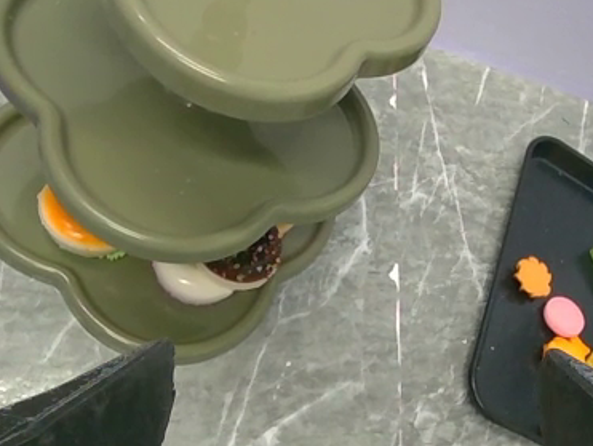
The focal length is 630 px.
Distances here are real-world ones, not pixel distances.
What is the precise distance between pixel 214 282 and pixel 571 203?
0.436 m

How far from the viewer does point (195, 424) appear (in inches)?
18.33

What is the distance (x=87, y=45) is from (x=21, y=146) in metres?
0.136

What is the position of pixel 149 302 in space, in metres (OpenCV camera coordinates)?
(-0.110, 0.061, 0.486)

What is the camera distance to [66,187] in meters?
0.348

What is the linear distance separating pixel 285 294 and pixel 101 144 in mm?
213

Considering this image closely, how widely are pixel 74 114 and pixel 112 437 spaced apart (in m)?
0.294

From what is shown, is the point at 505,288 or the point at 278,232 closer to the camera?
the point at 278,232

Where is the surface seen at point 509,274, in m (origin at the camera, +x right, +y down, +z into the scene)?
(0.216, 0.051, 0.615)

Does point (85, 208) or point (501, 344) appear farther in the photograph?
point (501, 344)

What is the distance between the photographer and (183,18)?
286 mm

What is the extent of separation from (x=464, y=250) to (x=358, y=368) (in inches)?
6.85

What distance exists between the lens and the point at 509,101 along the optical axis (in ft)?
2.368

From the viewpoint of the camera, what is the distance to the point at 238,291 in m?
0.510

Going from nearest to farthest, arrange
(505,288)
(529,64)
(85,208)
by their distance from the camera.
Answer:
(85,208)
(505,288)
(529,64)

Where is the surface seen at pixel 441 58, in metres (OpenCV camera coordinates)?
(0.166, -0.186, 0.714)

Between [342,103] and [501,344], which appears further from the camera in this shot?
[501,344]

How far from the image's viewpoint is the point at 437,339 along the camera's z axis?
0.558m

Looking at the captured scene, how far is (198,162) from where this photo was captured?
393 mm

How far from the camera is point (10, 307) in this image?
0.464 meters

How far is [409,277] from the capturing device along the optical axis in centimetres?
57.7

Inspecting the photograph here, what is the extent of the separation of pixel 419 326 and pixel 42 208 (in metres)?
0.320

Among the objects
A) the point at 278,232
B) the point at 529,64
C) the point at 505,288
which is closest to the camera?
the point at 278,232
